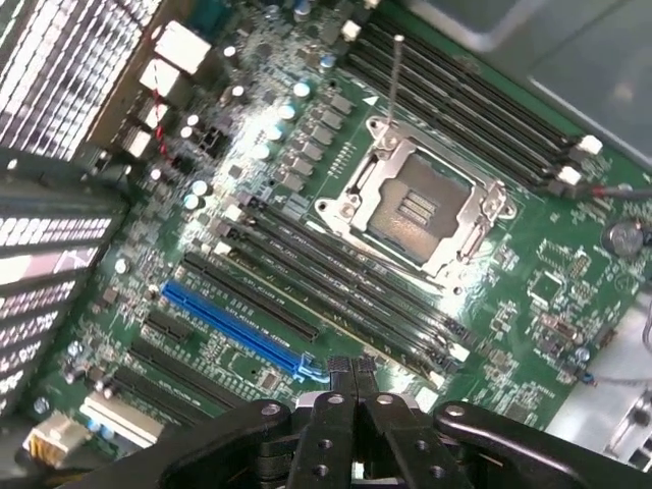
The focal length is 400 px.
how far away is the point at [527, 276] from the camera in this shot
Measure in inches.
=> About 9.5 in.
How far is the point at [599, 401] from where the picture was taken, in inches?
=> About 9.7 in.
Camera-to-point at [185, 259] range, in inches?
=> About 9.0 in.
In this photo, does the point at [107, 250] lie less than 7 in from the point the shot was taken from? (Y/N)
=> N.
